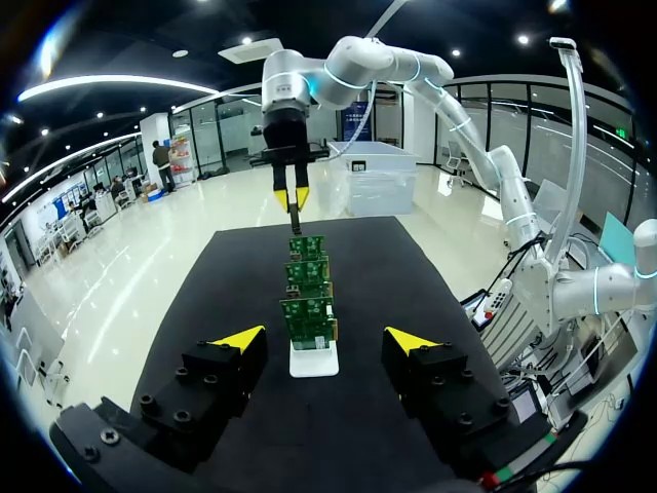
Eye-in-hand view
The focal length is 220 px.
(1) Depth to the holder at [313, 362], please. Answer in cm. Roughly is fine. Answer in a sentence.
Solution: In this image, the depth of the holder at [313, 362] is roughly 32 cm.
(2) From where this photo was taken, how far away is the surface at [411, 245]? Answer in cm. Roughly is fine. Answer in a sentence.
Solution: The depth of the surface at [411, 245] is 63 cm.
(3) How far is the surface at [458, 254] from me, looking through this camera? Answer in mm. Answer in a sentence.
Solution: The surface at [458, 254] is at a depth of 1932 mm.
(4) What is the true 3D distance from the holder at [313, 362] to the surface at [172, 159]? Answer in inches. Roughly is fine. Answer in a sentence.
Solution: Taking depth into account, the holder at [313, 362] and the surface at [172, 159] are 250 in apart.
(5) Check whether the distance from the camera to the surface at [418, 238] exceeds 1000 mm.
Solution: Yes
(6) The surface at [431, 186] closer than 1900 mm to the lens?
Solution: No
